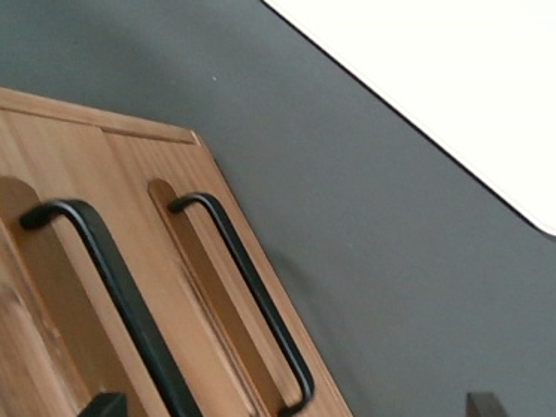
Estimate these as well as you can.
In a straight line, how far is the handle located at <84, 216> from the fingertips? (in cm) That's about 14.9 centimetres.
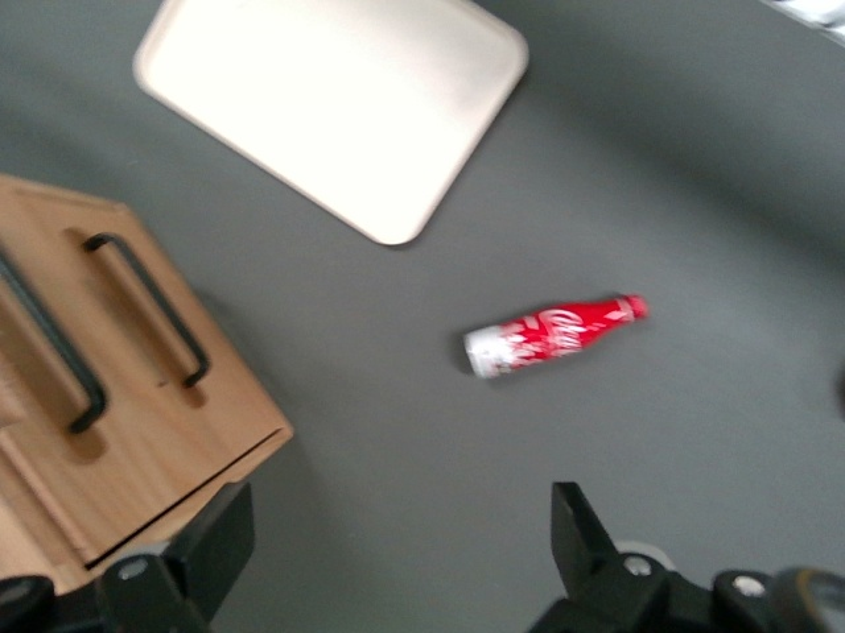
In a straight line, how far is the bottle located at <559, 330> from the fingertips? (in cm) That's about 41.7 centimetres.
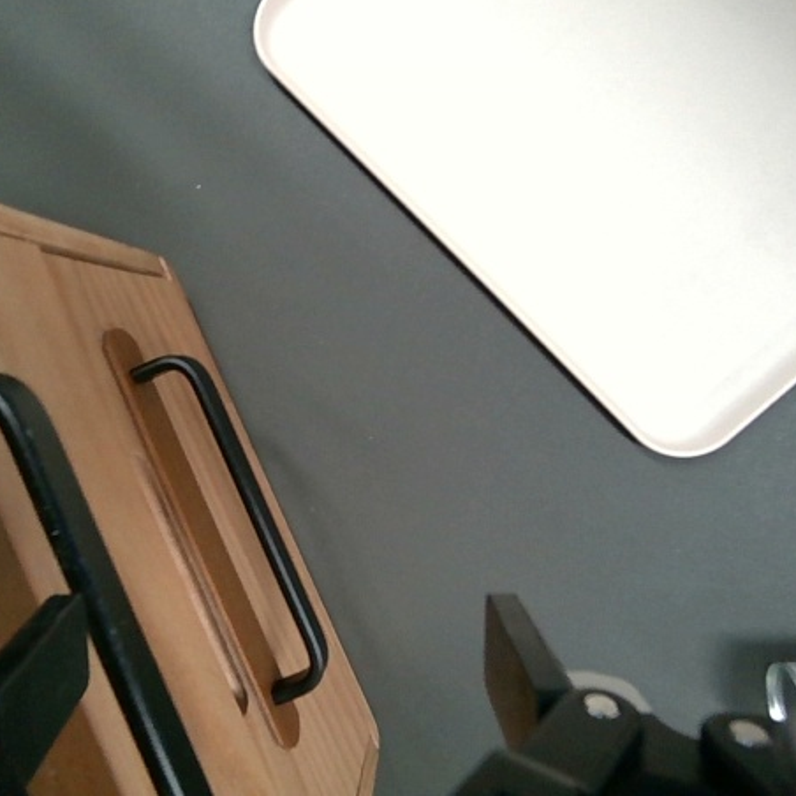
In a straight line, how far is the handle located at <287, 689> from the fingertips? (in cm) That's about 18.1 centimetres.
